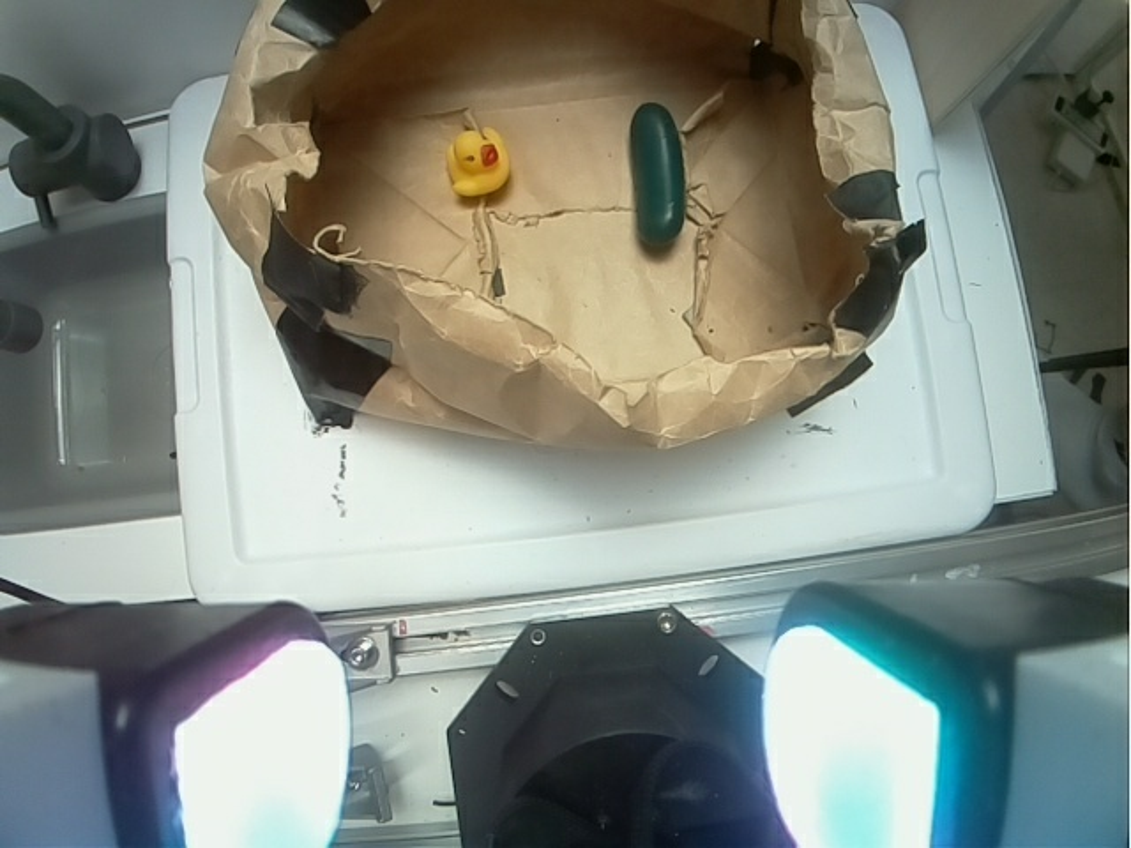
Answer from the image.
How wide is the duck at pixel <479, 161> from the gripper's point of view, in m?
0.032 metres
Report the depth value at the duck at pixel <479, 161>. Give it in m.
0.289 metres
